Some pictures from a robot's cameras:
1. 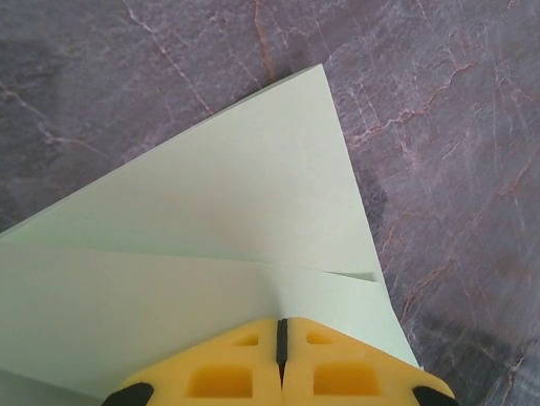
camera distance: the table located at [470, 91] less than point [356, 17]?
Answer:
No.
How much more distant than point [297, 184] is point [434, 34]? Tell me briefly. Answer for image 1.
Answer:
The additional distance from the camera to point [434, 34], beyond point [297, 184], is 0.022m.
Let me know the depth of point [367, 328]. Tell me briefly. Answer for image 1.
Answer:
Measured from the camera, point [367, 328] is 0.114m away.
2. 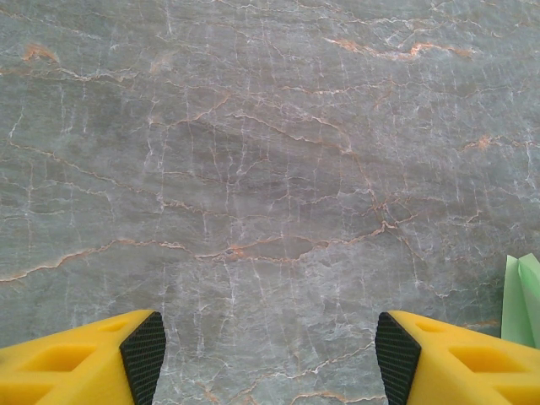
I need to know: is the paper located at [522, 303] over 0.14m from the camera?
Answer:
Yes.
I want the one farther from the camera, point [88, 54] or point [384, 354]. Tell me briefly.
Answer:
Measured from the camera, the farther of point [88, 54] and point [384, 354] is point [88, 54].
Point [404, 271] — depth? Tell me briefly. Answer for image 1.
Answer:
The range from the camera to point [404, 271] is 0.123m.
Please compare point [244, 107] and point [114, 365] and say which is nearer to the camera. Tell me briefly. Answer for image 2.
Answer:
Looking at point [244, 107] and point [114, 365], the camera sits closer to point [114, 365].
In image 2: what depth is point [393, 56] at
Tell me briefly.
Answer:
Point [393, 56] sits 0.311m from the camera.
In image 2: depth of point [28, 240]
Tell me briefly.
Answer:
Measured from the camera, point [28, 240] is 0.190m away.
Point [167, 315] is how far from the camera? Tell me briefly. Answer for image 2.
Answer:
Point [167, 315] is at a depth of 0.204m.
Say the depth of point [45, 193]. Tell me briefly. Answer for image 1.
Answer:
Point [45, 193] is at a depth of 0.064m.
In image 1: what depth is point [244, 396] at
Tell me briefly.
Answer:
The distance between the lens and point [244, 396] is 0.073m.
